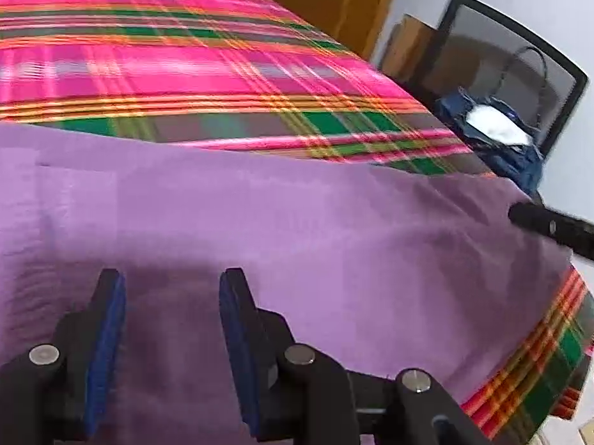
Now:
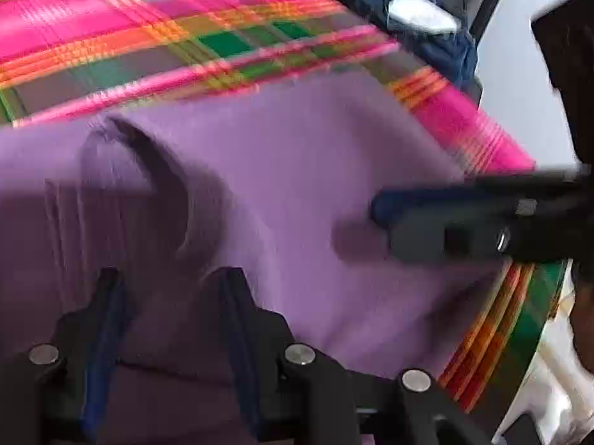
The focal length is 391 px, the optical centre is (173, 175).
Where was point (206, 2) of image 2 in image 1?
[312, 85]
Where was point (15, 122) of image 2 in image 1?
[157, 143]
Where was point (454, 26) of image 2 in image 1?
[526, 142]
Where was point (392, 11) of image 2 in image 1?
[471, 121]
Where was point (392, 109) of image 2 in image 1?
[455, 196]
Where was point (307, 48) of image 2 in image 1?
[392, 140]
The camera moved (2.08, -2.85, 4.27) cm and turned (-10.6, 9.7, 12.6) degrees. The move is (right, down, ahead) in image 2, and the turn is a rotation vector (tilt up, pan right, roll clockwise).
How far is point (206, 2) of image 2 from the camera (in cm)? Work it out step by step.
Match in image 1: (312, 85)
Lens distortion: too large to triangulate
Depth ≈ 32.9 cm
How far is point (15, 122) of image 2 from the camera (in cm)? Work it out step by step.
Match in image 1: (157, 143)
Lens distortion: too large to triangulate
Depth ≈ 19.7 cm
